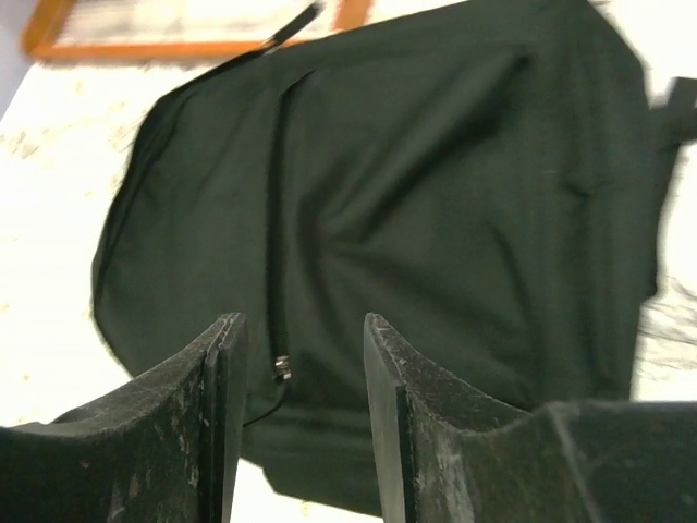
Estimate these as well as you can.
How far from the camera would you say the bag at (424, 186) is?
11.5 inches, roughly.
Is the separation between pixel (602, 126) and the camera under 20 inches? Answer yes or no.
Yes
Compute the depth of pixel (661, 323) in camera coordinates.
About 12.4 inches.
